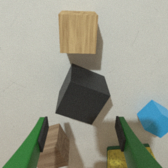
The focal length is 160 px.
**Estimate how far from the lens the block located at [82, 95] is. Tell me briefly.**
5.9 in.

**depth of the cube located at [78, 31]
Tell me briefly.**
Roughly 5.1 in.

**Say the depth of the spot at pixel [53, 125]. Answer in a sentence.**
It's roughly 8.9 in from the lens.

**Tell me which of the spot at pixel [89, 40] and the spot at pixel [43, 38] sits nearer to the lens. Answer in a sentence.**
It looks like the spot at pixel [89, 40] is nearer.

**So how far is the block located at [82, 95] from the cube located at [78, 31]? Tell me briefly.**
2.3 in

